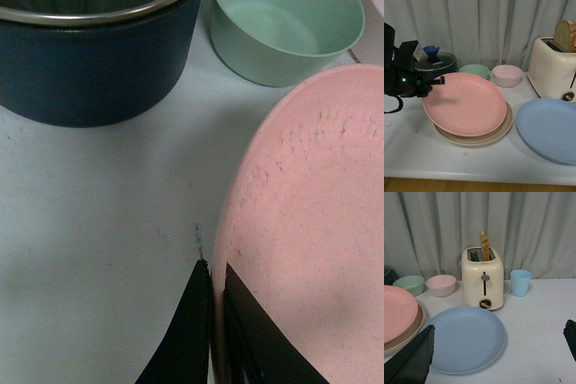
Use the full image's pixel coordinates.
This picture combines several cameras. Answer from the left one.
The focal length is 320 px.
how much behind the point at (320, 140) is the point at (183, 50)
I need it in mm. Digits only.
44

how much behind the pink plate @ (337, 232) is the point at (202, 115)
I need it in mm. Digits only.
83

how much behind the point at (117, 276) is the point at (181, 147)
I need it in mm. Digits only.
45

